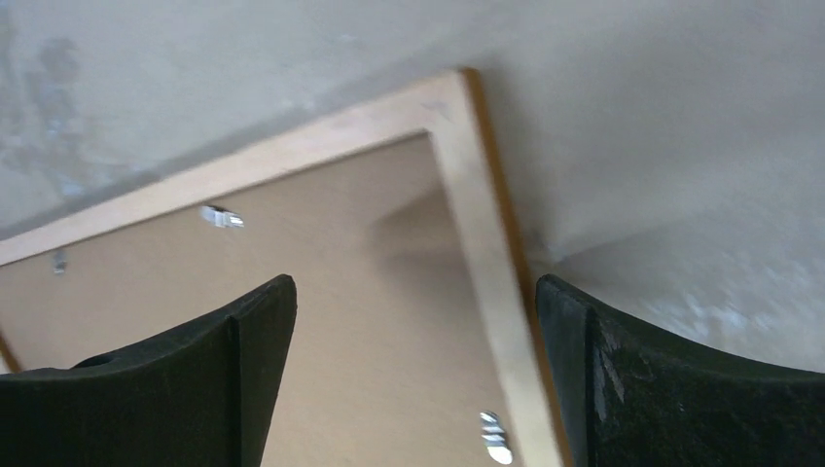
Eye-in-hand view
end effector lateral offset to the small metal clip @ [219, 216]: 10.0 centimetres to the left.
the small metal clip @ [219, 216] forward offset from the jaw tips along the approach axis: 6.0 centimetres.
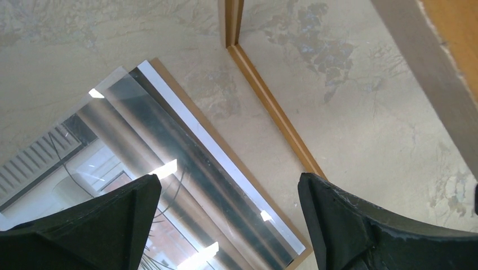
end effector lateral offset to the pane: 17.0 centimetres to the left.
the pane forward offset from the jaw tips along the approach axis: 15.1 centimetres.
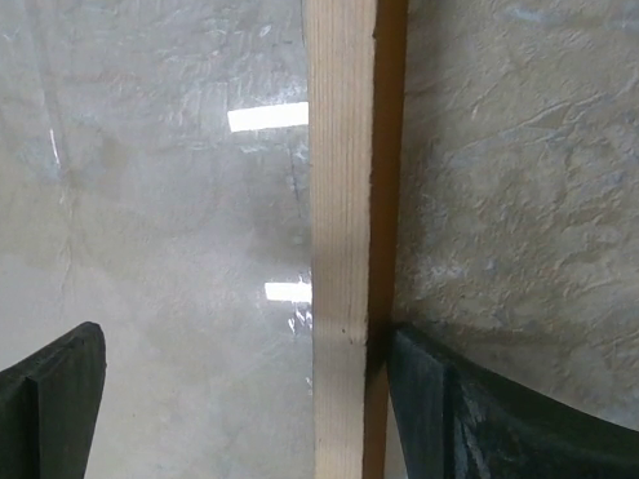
end effector lateral offset to the pane @ [56, 190]: 6.8 centimetres to the left.
the pane @ [56, 190] forward offset from the jaw tips along the approach axis: 6.9 centimetres.
